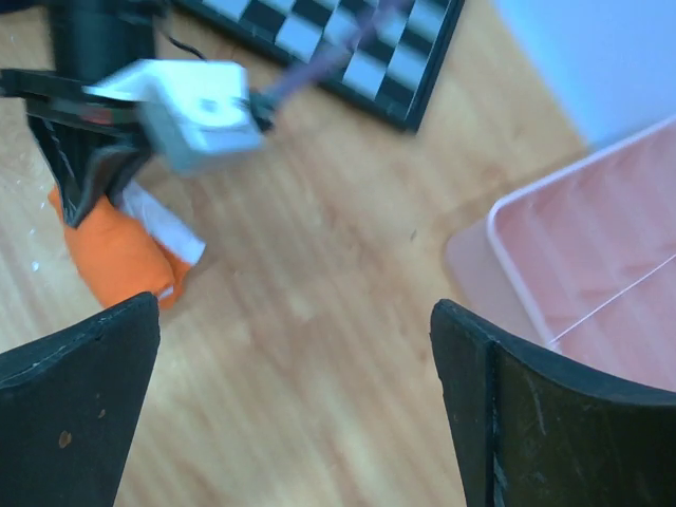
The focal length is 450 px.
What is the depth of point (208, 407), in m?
0.330
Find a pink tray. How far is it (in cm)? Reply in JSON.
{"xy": [623, 282], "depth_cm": 44.6}
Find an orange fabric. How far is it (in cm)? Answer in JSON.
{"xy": [125, 264], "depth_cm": 30.3}
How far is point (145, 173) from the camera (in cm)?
36.2
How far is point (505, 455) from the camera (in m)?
0.090
